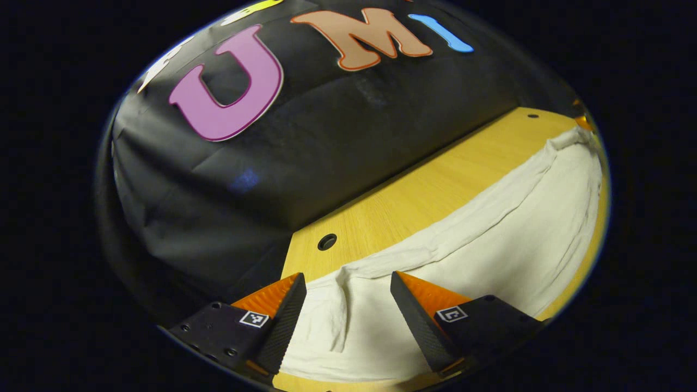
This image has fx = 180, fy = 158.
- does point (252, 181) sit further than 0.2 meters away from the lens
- yes
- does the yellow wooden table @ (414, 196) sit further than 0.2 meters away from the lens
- yes
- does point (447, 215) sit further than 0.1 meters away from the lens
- yes
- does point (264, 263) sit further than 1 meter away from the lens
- no
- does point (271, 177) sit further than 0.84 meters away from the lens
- no
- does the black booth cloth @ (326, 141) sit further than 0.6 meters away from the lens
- no
